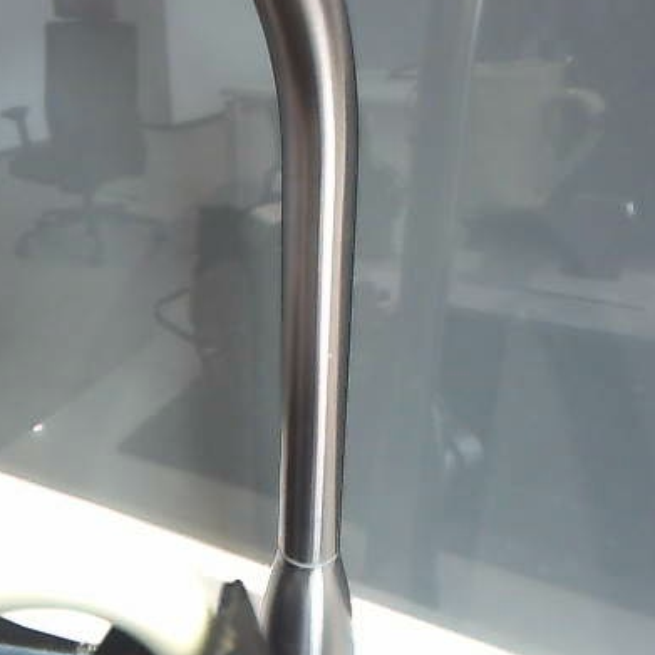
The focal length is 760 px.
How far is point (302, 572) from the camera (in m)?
0.296
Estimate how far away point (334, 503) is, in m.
0.285
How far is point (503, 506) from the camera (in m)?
0.336
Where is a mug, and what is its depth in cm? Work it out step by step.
Location: (518, 158)
Opposite edges: (526, 209), (541, 61)
Span in pixels = sqrt((541 - 526)^2 + (209 - 61)^2) = 149 px
Real span ≈ 5.2 cm
Depth = focal length * real span / span in pixels = 760 * 5.2 / 149 = 26.5 cm
